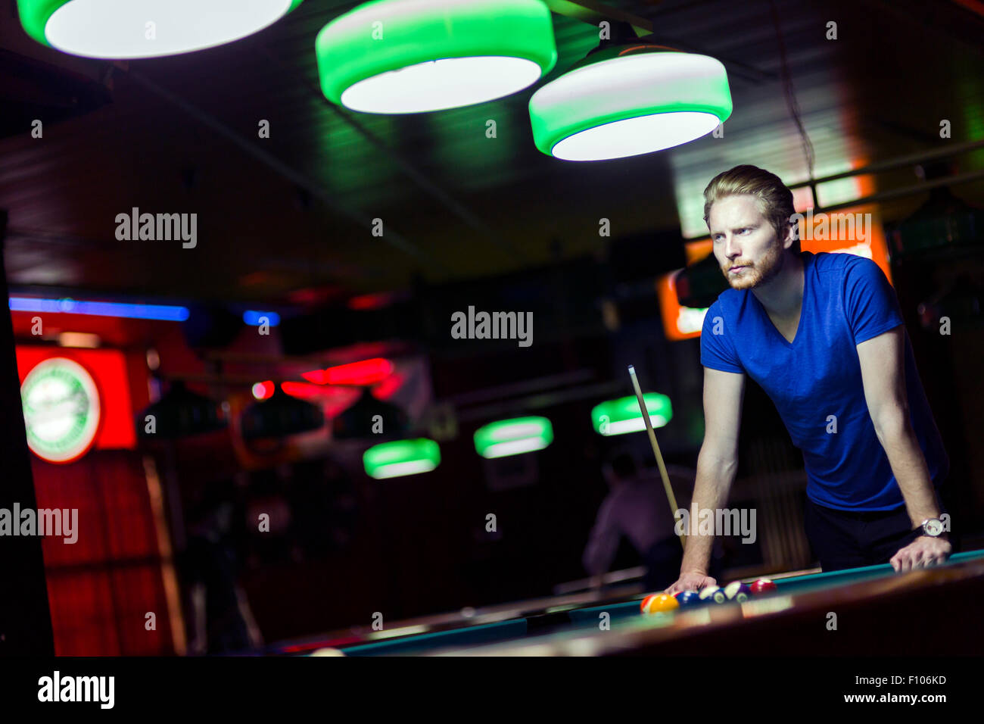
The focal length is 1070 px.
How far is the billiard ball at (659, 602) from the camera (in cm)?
257.8
